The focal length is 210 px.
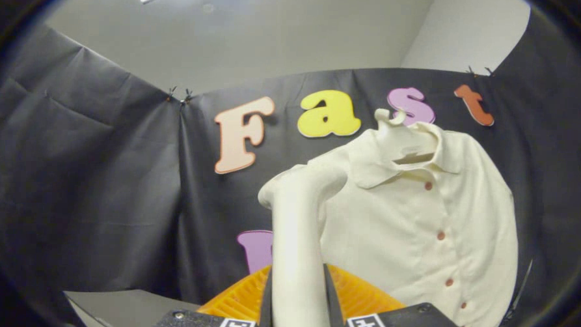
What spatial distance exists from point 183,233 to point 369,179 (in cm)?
63.9

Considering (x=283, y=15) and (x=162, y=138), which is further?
(x=283, y=15)

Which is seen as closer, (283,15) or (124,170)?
(124,170)

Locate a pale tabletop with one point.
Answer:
[127,316]

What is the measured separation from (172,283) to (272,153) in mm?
642

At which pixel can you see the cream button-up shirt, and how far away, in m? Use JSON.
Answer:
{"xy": [433, 225], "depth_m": 0.266}

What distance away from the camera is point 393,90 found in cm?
81.8

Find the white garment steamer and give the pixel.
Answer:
(297,258)

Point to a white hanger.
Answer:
(396, 124)

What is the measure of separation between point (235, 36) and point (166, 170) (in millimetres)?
1721

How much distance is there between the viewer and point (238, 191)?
70.8 cm

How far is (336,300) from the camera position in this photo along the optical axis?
83 millimetres

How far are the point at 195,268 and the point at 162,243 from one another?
15.0cm

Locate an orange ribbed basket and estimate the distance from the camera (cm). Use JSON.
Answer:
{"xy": [244, 299], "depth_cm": 8.8}

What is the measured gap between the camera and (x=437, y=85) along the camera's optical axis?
0.798 meters

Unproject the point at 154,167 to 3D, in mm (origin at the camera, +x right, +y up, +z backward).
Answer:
(-512, -8, -687)

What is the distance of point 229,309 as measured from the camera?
0.077 meters

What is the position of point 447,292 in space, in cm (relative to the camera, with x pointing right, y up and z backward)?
(23.8, -22.2, -19.8)

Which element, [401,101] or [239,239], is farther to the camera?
[401,101]

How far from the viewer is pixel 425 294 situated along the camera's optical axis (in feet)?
0.688

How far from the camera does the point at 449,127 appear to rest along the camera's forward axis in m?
0.681

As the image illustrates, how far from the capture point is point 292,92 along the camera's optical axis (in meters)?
0.887
